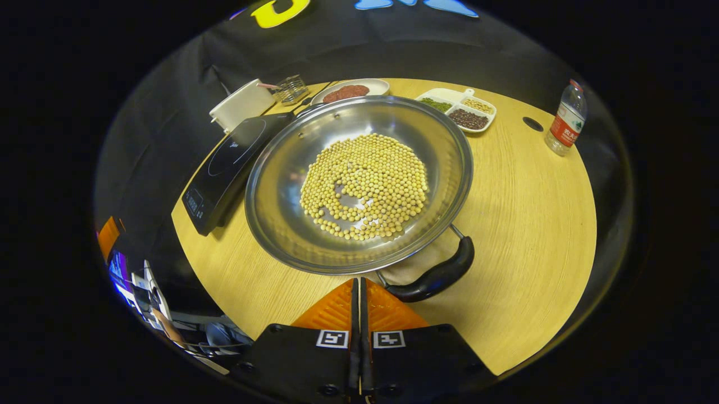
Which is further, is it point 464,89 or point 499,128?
point 464,89

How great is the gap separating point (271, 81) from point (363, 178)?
0.744m

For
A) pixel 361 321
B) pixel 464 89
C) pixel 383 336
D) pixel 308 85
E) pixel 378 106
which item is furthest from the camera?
pixel 308 85

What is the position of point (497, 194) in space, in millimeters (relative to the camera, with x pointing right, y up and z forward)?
(182, 18, 190)

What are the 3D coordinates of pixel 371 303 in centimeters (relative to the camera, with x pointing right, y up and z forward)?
(0.7, -7.4, 10.4)

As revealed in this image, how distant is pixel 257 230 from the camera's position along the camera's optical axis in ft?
0.568

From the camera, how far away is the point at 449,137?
17.4 cm

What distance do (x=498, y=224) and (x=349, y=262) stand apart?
0.183 meters

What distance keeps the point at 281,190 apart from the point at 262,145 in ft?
0.502

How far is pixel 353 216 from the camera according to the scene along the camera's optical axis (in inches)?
8.46

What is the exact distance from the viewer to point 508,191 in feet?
0.611

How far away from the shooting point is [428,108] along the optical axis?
0.618 feet

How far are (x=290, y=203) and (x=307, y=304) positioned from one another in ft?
0.504

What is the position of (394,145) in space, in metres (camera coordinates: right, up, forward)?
(0.049, 0.100, 0.243)

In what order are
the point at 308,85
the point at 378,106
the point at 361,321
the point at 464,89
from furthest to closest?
the point at 308,85 > the point at 464,89 > the point at 378,106 > the point at 361,321

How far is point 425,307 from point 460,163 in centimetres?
17.4

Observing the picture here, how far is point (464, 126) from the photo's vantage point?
0.803 ft

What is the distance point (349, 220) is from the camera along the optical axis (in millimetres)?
215

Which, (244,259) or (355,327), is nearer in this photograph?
(355,327)

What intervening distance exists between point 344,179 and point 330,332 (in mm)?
207

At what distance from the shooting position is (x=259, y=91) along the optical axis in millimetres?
443

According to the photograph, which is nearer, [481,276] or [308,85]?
[481,276]

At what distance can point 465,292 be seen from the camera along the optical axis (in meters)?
0.149
